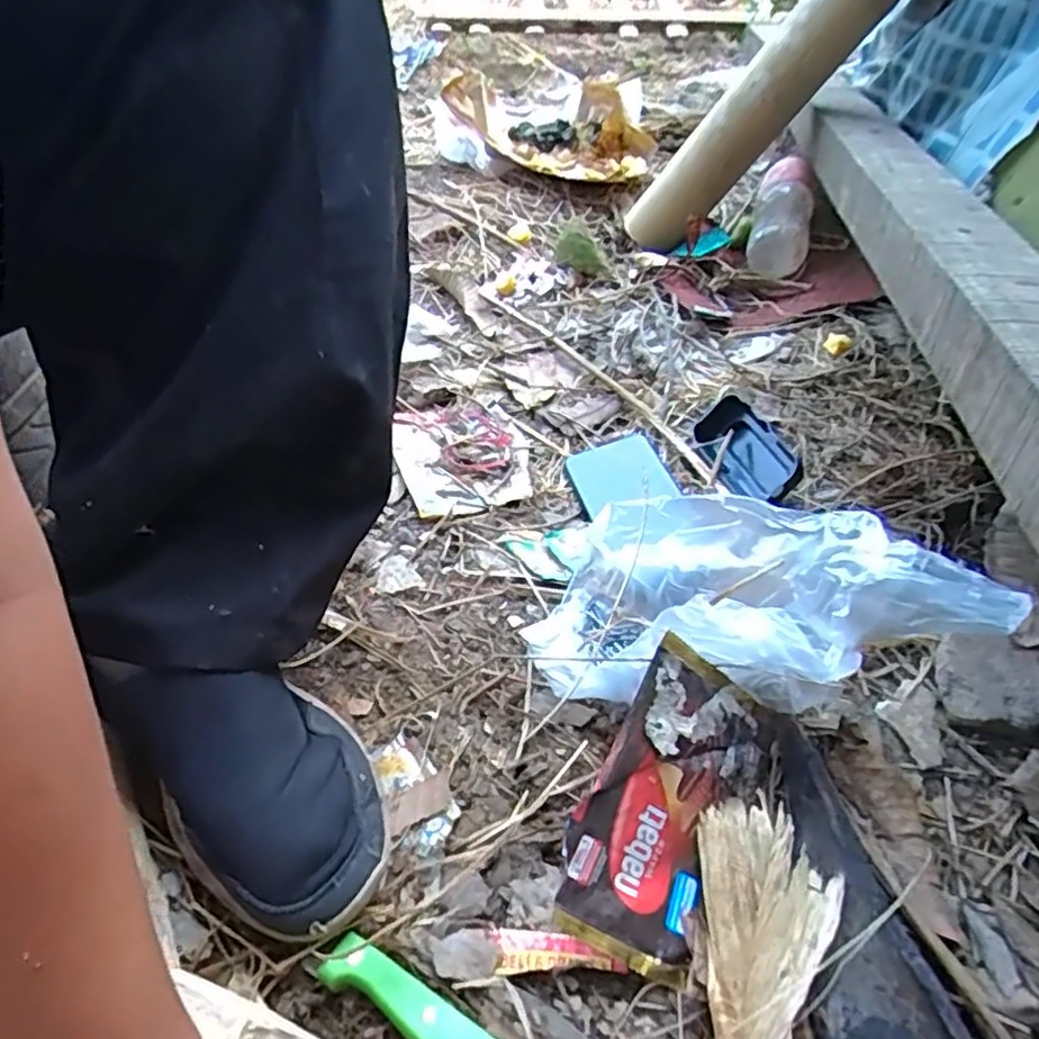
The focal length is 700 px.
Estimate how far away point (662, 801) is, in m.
0.344
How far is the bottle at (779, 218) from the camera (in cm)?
83.0
